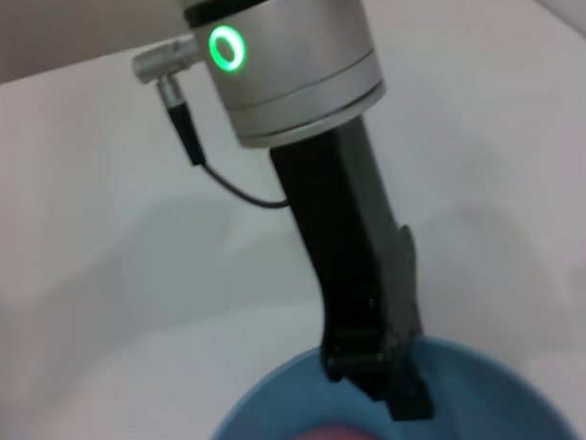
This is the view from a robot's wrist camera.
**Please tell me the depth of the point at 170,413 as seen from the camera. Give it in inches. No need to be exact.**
14 in

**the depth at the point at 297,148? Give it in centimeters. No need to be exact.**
21 cm

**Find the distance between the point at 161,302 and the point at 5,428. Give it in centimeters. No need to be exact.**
13 cm

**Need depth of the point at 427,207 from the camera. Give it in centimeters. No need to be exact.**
44 cm

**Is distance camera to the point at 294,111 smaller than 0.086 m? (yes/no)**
no

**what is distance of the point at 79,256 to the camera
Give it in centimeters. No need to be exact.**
47 cm

